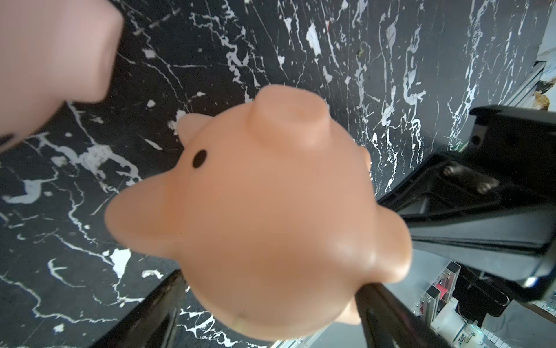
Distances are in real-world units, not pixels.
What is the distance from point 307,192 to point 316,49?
126 millimetres

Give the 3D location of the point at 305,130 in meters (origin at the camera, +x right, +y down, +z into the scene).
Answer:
(0.012, -0.013, 0.066)

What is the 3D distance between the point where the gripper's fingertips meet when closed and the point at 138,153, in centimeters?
10.2

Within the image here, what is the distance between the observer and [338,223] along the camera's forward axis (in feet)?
0.224

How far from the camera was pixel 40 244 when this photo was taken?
0.358ft

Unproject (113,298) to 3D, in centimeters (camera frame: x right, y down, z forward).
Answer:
(-11.5, 8.7, 14.1)

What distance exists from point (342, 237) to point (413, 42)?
0.756ft

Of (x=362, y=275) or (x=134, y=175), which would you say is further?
(x=134, y=175)

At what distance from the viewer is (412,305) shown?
24.64 inches

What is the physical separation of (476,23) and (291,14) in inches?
10.99

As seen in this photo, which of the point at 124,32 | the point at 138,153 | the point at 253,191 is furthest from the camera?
the point at 138,153

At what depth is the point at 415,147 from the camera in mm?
279

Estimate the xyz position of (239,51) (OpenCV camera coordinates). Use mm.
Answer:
(-20, -71, 124)

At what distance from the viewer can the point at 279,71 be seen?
0.462 ft

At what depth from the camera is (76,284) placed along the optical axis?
4.93 inches

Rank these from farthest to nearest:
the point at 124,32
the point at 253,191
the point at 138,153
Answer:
the point at 138,153 > the point at 124,32 > the point at 253,191

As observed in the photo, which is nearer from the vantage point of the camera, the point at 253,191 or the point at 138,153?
the point at 253,191

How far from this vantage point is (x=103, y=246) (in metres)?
0.125

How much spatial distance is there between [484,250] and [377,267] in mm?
75

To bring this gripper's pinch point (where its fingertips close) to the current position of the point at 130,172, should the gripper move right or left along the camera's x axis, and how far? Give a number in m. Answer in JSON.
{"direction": "left", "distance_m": 0.086}

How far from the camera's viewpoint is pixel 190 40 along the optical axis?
0.110m

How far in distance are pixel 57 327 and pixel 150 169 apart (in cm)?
11.8

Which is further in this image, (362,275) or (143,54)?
(143,54)

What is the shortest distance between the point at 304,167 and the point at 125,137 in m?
0.105

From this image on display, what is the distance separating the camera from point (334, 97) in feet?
0.571

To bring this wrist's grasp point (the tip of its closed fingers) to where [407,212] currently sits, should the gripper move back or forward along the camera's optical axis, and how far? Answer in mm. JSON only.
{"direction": "forward", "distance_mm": 37}

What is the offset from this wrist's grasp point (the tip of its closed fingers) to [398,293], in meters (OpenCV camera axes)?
(0.323, 0.243, 0.399)
